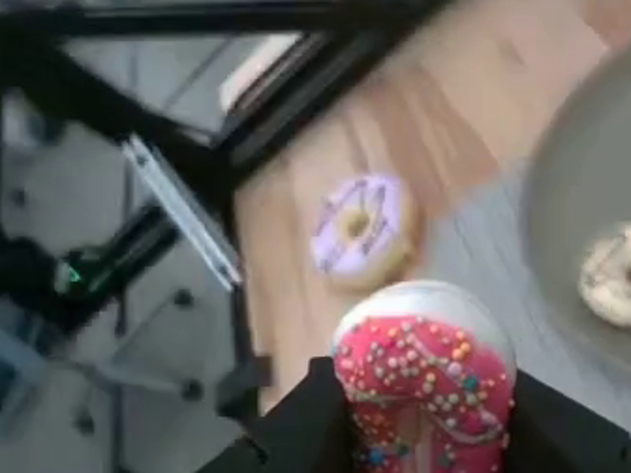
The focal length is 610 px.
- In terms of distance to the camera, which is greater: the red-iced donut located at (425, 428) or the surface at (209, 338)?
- The surface at (209, 338).
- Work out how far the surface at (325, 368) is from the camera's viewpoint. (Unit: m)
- About 0.10 meters.
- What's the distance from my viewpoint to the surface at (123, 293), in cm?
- About 68 centimeters.
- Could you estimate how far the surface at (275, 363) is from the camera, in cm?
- About 45 centimeters.
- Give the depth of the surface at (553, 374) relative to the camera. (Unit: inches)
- About 12 inches.
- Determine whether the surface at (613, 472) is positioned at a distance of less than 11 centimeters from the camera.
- Yes.
